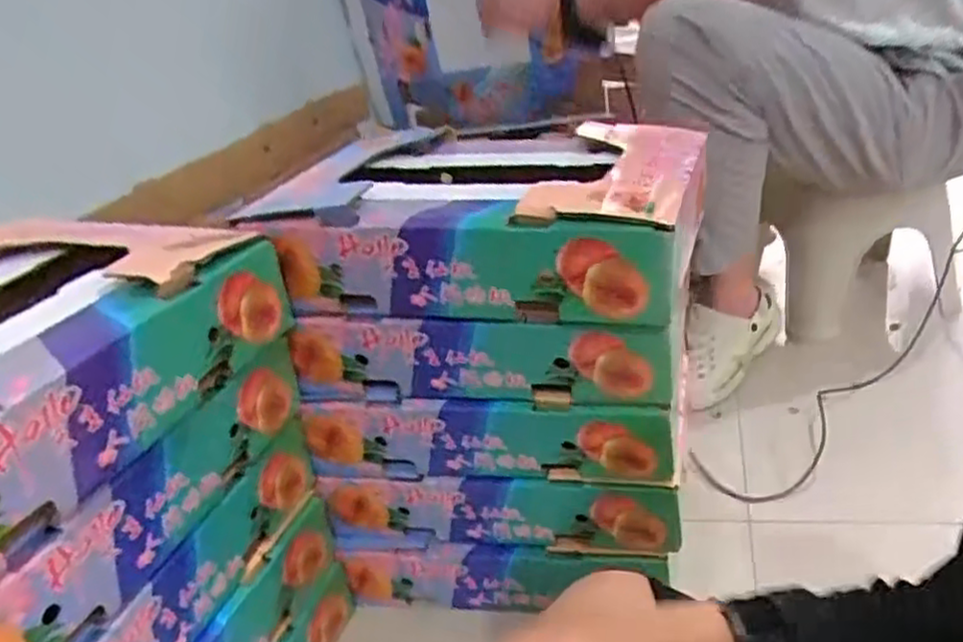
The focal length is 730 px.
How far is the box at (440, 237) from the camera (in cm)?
75.2
